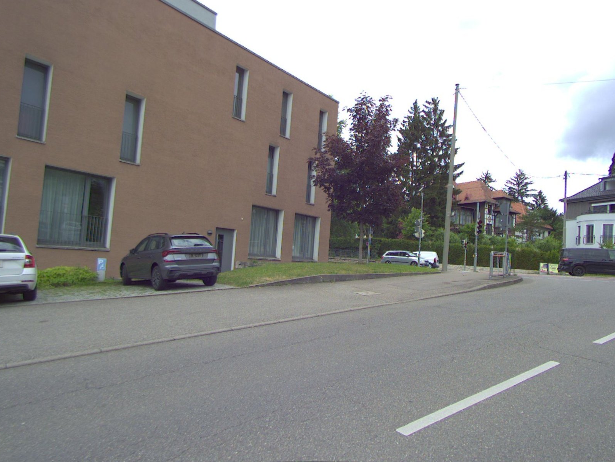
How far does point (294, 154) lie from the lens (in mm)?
21490

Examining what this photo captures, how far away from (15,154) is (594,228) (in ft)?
187

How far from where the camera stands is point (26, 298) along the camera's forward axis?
846 centimetres

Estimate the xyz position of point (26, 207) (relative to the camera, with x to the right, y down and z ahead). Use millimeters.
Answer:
(-9051, -735, 12444)

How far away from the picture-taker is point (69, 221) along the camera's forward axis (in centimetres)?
1377

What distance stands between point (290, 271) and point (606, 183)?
56.9 m

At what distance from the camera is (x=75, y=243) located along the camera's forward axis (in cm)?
1371

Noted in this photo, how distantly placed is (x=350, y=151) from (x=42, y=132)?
11.9m

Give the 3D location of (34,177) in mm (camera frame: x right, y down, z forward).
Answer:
(-8887, -1683, 12594)

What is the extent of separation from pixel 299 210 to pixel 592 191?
157 feet

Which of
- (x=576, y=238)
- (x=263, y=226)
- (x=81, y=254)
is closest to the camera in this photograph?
(x=81, y=254)

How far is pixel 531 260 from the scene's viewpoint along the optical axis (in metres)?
38.9

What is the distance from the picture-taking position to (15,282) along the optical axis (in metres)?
7.77

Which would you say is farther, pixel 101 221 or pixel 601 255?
pixel 601 255

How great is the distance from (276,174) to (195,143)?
499 cm

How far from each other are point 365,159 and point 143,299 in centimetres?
1111

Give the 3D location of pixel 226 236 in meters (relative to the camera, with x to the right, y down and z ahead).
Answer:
(-3.91, 0.27, 18.36)

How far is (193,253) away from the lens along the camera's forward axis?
420 inches

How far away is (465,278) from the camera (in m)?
13.5

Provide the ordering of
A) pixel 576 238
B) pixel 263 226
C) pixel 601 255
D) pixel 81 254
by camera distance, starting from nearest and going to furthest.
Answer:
pixel 81 254 → pixel 263 226 → pixel 601 255 → pixel 576 238

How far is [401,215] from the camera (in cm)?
5210

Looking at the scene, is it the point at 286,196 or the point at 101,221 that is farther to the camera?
the point at 286,196

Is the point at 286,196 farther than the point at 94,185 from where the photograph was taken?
Yes
